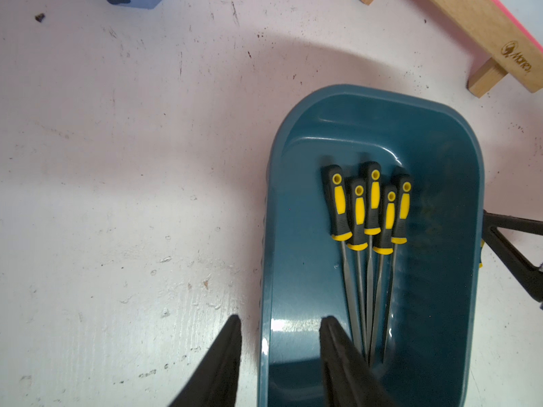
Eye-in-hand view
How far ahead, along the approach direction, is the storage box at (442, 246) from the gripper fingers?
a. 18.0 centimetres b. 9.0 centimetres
b
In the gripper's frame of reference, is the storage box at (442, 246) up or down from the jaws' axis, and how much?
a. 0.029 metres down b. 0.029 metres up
a
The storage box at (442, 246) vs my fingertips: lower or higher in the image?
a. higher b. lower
a
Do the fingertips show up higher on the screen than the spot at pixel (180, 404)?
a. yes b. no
a
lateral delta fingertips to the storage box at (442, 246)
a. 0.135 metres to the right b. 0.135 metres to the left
a
